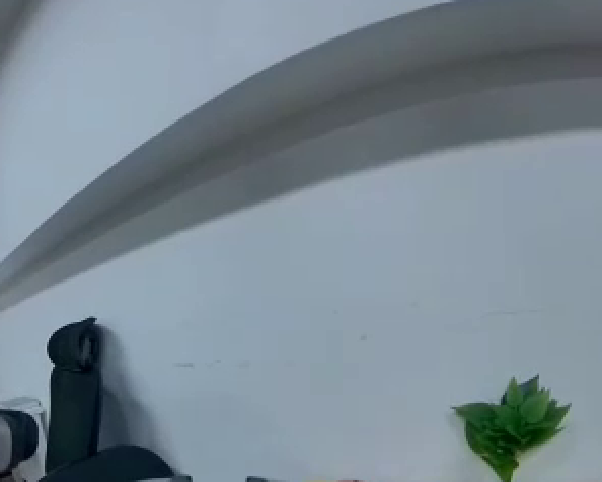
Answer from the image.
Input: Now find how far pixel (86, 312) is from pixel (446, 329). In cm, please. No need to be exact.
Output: 111
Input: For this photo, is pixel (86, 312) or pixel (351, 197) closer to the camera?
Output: pixel (351, 197)
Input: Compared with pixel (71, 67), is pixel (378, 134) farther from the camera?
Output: no
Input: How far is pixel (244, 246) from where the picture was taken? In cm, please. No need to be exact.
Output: 69
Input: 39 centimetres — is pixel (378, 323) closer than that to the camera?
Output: no
